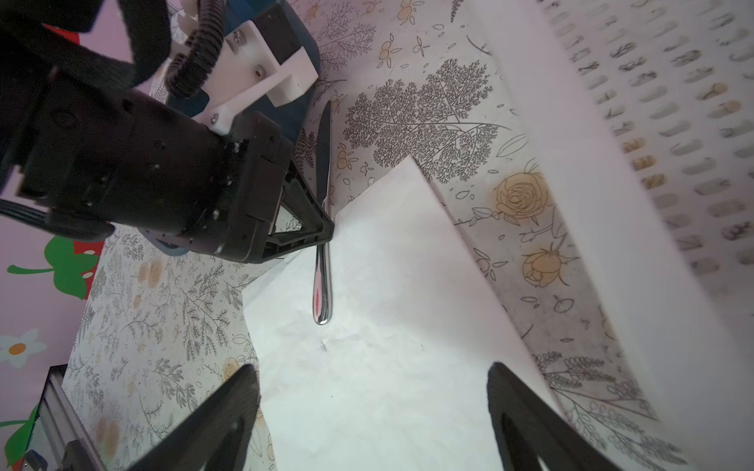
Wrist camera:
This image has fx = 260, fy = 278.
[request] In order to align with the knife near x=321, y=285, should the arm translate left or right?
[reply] Left.
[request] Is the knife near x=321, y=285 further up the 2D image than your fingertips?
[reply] Yes.
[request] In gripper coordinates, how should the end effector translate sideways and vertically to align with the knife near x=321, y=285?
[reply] 3.9 cm to the left; 4.6 cm down.
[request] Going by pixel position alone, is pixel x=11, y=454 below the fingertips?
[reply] Yes.
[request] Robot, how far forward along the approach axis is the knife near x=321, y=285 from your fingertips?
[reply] 11.0 cm.
